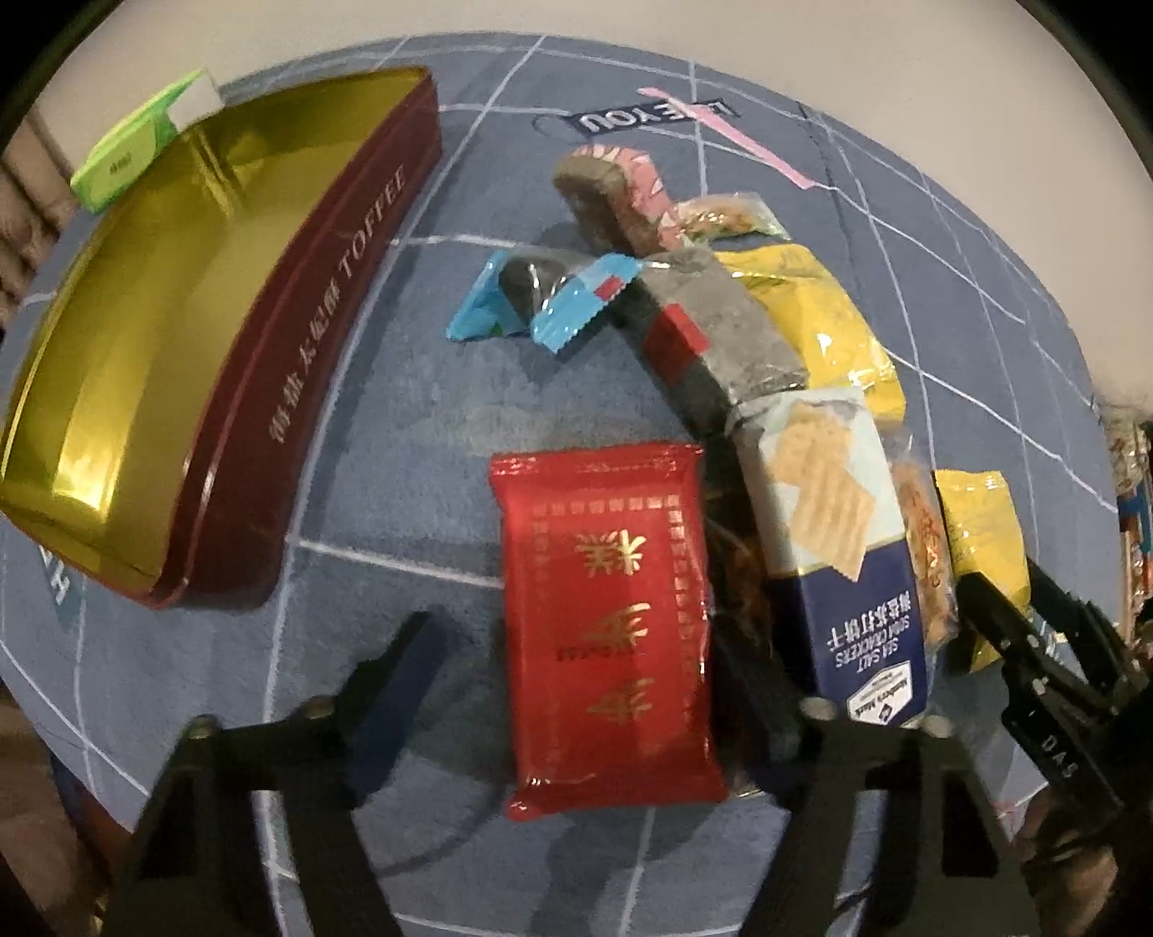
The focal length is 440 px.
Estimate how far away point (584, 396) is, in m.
0.14
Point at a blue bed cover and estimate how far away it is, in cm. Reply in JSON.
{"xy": [404, 447], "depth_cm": 13.1}
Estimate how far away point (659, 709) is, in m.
0.10
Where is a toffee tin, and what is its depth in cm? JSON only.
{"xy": [217, 339], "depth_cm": 13.1}
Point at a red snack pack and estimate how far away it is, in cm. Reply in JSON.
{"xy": [610, 628], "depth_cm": 10.2}
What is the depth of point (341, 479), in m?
0.13
